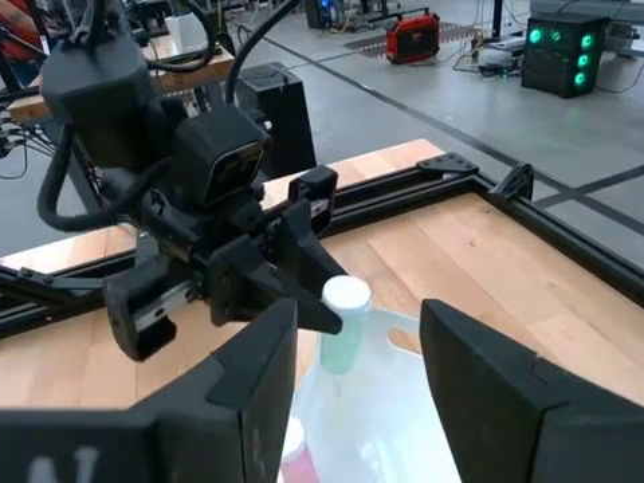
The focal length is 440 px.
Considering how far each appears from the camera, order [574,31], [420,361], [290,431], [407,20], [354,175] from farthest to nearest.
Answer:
[407,20]
[574,31]
[354,175]
[420,361]
[290,431]

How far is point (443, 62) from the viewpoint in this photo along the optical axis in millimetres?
4274

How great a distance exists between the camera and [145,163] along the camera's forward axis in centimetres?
27.4

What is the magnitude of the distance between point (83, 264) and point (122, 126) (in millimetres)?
329

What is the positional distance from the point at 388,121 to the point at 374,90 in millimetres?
803

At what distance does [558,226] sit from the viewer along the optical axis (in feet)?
1.510

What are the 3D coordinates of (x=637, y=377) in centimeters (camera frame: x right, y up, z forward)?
(23.7, -10.2, 32.3)

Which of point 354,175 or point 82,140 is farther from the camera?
point 354,175

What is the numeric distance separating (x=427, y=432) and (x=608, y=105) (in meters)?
3.329

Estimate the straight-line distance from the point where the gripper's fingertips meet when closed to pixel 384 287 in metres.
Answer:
0.341

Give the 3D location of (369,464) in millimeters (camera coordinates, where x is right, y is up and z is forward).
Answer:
(32, -152, 294)

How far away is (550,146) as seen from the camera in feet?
8.207

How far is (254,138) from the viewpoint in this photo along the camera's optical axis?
0.254 meters

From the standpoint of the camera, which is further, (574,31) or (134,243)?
(574,31)

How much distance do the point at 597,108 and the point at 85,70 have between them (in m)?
3.370

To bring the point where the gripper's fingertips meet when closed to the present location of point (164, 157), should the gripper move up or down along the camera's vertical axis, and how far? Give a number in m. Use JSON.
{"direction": "up", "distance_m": 0.071}

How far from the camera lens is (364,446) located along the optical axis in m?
0.306

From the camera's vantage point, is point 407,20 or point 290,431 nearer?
point 290,431

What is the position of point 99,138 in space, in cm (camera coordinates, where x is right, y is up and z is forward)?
(-12.9, 6.0, 25.3)

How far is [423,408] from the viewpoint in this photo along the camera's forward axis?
1.052ft

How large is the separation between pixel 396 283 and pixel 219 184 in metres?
0.247

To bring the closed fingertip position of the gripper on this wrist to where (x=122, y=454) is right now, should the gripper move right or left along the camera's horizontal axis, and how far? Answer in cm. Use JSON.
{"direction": "left", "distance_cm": 2.6}

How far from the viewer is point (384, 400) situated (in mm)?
331

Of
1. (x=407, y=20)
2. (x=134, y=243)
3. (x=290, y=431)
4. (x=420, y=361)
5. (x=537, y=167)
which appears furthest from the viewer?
(x=407, y=20)

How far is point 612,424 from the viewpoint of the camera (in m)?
0.049

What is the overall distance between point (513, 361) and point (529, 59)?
155.36 inches

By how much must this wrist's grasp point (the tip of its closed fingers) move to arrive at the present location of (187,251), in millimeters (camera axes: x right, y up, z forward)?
(-90, 13, 148)
